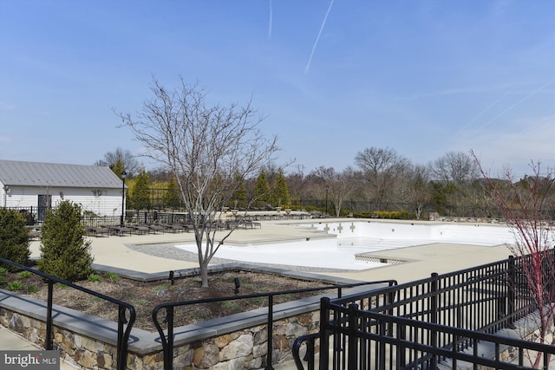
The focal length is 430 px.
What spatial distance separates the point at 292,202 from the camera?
4681 cm

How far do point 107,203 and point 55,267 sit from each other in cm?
2451

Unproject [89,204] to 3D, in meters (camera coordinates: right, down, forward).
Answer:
(-12.63, 1.34, 28.98)

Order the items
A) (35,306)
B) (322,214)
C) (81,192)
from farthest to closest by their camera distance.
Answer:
1. (322,214)
2. (81,192)
3. (35,306)

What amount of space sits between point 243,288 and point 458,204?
37.6 metres

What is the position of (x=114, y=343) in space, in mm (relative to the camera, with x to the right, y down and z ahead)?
(-1565, 1528, 4148)

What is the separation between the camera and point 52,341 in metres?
4.96

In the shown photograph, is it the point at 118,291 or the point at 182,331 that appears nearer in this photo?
the point at 182,331

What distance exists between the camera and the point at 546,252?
596cm

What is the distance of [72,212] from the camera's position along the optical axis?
739cm

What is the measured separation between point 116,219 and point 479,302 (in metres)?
23.8

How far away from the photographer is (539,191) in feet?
22.2

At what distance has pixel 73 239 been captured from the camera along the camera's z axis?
7281mm

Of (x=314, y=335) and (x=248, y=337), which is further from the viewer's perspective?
(x=248, y=337)

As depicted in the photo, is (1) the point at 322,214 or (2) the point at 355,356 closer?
(2) the point at 355,356

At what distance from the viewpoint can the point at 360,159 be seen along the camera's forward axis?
182 ft

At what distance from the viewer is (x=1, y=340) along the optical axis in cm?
527

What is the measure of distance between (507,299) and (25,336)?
653 cm

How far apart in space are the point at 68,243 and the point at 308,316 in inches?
170

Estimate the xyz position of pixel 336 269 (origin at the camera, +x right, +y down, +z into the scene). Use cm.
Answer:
(157, 224, 1137)

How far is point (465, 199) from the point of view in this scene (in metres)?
40.1

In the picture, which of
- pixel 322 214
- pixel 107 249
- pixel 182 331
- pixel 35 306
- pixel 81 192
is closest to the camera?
pixel 182 331

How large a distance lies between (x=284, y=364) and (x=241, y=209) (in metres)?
34.3
